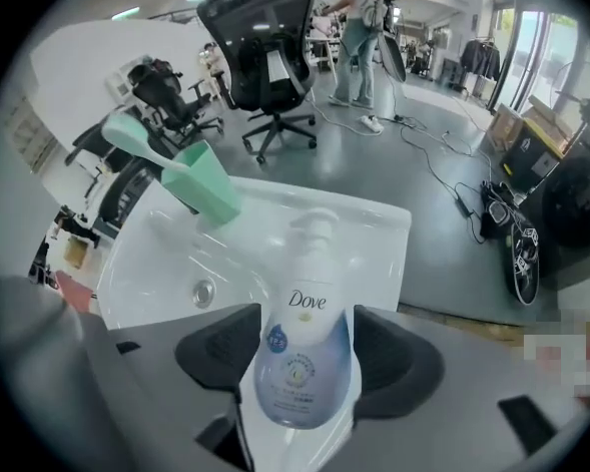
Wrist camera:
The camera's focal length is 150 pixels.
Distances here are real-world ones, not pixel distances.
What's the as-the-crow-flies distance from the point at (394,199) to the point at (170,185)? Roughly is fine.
95 cm.

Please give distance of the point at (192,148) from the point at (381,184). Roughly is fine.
95 cm.

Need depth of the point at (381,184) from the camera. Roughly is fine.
81 cm.

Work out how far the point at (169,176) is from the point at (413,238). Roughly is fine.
91 cm.

